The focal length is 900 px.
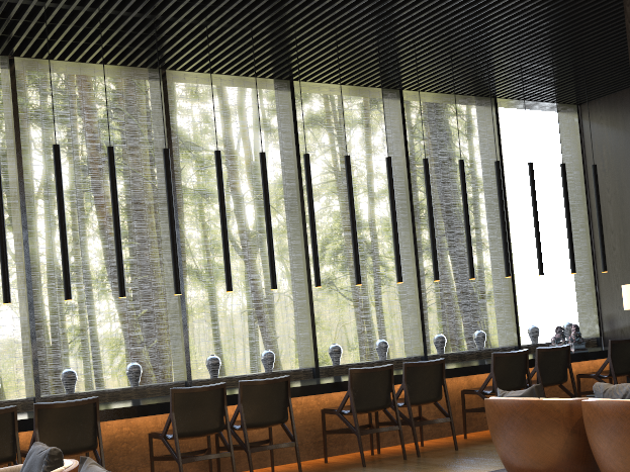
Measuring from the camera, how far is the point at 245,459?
768 centimetres

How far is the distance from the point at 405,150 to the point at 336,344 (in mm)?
2486

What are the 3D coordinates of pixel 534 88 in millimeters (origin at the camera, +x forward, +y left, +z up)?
(11237, -2694, 1801)

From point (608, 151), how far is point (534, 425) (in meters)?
7.15

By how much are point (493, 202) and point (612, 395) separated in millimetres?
6399

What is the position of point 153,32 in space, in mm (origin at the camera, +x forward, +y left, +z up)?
(8102, 1438, 1795)

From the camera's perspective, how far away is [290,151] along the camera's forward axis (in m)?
9.90

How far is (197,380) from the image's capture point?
8.91 metres

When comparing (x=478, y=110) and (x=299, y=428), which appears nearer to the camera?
(x=299, y=428)

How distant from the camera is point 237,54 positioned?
29.3ft

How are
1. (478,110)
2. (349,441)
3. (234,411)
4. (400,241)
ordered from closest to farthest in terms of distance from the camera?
(234,411) < (349,441) < (400,241) < (478,110)

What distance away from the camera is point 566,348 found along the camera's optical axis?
8.78 meters

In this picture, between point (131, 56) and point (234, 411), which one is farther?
point (131, 56)

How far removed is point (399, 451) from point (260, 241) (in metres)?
16.5

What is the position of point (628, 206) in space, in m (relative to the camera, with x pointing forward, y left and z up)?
(11.65, -4.03, 0.37)

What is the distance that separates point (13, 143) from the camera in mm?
8318

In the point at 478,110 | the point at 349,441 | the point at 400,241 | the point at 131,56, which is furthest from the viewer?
the point at 478,110

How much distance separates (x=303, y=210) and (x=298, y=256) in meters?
0.50

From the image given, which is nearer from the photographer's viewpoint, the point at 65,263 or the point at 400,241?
the point at 65,263

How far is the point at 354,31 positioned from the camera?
28.5 ft

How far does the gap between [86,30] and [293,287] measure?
3.53 m

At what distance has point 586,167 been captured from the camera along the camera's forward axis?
482 inches

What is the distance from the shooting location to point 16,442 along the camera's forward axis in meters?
5.97
